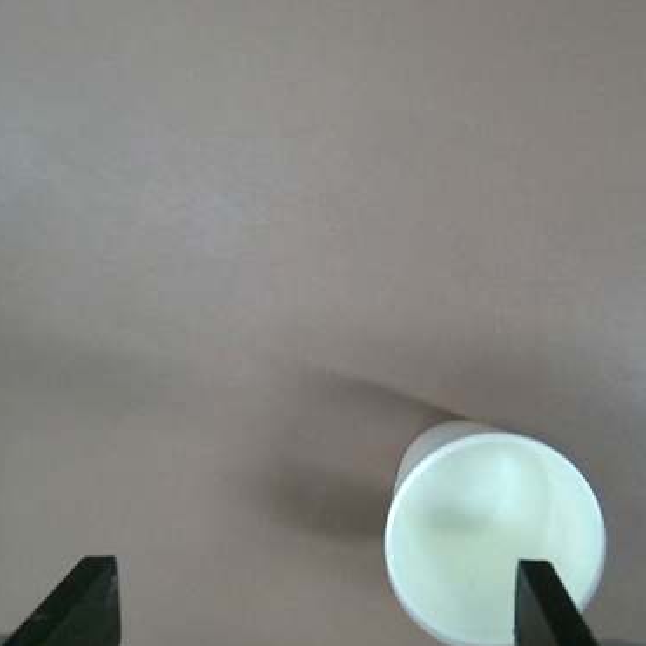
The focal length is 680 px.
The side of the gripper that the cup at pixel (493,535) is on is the right.
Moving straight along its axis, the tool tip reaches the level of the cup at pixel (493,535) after 0.111 m.
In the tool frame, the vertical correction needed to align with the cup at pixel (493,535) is 0.028 m down.
